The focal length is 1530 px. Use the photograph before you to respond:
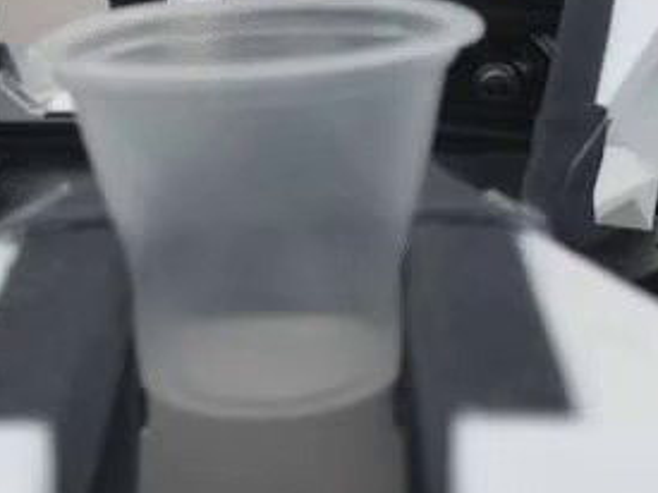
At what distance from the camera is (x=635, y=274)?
679 mm

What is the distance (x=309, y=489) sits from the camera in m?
0.57

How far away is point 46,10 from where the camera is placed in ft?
3.23

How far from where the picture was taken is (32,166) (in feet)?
3.01

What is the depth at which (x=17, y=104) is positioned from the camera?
960mm
